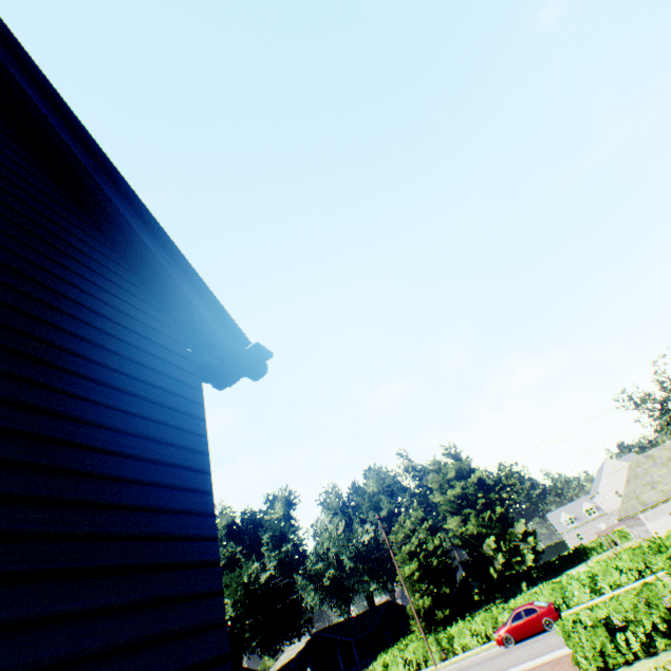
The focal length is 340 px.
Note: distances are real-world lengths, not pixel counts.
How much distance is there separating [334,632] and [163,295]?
55.3 m

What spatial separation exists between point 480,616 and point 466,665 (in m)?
5.14

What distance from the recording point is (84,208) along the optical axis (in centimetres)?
329

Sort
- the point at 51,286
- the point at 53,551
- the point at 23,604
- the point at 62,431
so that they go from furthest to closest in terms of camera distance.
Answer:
1. the point at 51,286
2. the point at 62,431
3. the point at 53,551
4. the point at 23,604

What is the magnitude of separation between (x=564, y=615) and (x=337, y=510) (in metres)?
61.4

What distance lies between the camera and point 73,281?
268 centimetres

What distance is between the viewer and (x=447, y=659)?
27816mm

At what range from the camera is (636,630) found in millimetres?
13214

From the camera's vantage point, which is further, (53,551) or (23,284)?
(23,284)

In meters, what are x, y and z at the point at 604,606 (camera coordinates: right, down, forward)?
(11.09, 11.14, 13.91)

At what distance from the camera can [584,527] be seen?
7269cm

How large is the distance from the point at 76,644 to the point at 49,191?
133 inches

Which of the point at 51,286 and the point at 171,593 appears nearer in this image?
the point at 171,593

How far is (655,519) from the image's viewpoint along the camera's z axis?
32.5 meters

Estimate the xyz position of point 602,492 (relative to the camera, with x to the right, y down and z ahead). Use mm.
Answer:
(52516, 30978, 66460)

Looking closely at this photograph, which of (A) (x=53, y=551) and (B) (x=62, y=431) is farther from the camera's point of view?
(B) (x=62, y=431)

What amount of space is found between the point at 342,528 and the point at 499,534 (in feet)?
90.2

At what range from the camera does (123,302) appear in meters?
3.04

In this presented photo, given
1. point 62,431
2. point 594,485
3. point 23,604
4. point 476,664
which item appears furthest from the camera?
point 594,485

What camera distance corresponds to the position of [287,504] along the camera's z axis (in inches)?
1847

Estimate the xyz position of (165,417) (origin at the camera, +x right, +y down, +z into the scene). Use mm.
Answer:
(-1361, 661, 2701)

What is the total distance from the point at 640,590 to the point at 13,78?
23071 mm

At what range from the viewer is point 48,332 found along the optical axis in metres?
2.24
